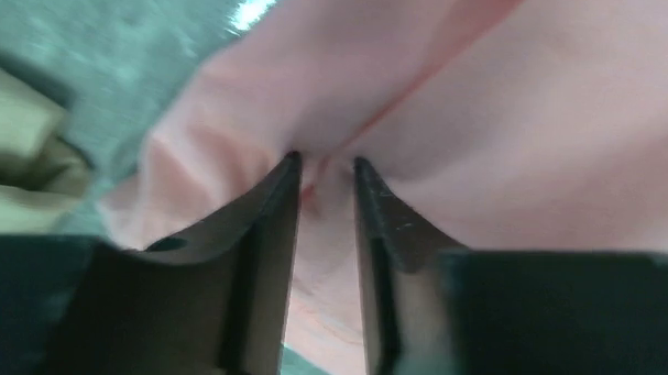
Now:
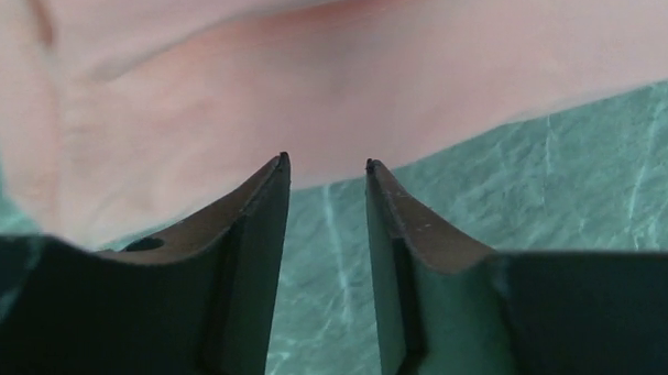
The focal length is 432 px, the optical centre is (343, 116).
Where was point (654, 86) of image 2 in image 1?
out of view
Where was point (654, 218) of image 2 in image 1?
out of view
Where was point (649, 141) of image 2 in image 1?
out of view
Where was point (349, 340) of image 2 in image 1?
out of view
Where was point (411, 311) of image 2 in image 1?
on the gripper
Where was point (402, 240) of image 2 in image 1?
on the gripper
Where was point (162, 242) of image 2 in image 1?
on the gripper
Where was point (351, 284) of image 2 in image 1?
out of view
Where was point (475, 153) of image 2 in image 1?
out of view
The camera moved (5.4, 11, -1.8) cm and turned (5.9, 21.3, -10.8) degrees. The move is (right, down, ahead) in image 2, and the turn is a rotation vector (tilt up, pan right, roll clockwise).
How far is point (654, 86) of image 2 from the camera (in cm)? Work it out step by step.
Match in image 1: out of view, so can't triangulate
Depth ≈ 24.9 cm
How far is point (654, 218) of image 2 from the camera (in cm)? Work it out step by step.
Match in image 1: out of view, so can't triangulate
Depth ≈ 29.3 cm
